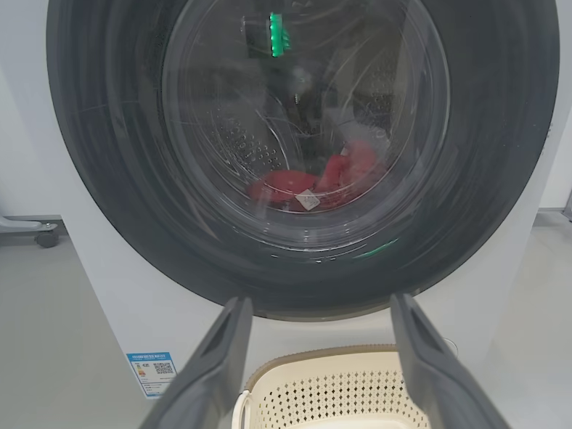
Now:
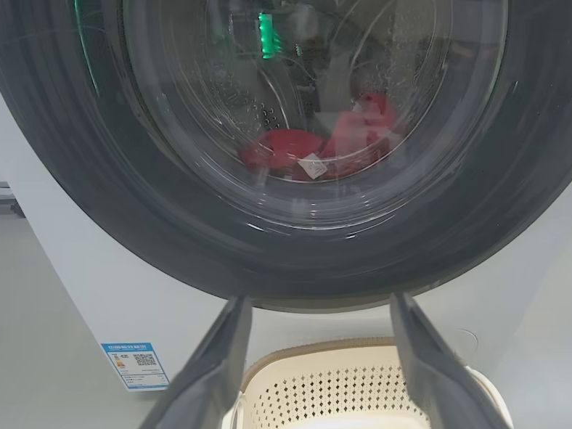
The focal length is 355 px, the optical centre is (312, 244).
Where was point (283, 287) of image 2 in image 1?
[283, 299]
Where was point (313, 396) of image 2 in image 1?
[312, 400]
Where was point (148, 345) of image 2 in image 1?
[167, 355]
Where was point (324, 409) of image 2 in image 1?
[321, 413]
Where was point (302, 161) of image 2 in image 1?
[298, 196]
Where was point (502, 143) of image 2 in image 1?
[453, 180]
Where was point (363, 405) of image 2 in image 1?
[357, 408]
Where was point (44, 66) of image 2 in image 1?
[104, 130]
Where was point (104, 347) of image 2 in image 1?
[129, 357]
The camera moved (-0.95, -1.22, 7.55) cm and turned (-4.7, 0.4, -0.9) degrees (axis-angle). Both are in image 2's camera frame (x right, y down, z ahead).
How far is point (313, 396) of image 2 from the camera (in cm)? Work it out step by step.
In image 1: (312, 400)
Lens distortion: small
With the camera's turn undone = (312, 400) rotated by (4.7, -0.4, 0.9) degrees = (307, 366)
Shift in y = 366 - 396 = -30 px
Pixels from centre = 366 - 244 = 122 px
Depth = (focal length · move down - pixels from centre · move ahead) / shift = (355 · (-1.22) - 122 · 7.55) / (-30) = (-433.1 - 921.1) / (-30) = -1354.2 / (-30) = 45.1 cm
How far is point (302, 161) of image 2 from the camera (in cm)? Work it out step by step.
In image 1: (298, 196)
Lens distortion: small
With the camera's turn undone = (298, 196) rotated by (4.7, -0.4, 0.9) degrees = (296, 166)
Shift in x = 296 - 302 = -6 px, too small to triangulate
Estimated depth ≈ 39.3 cm
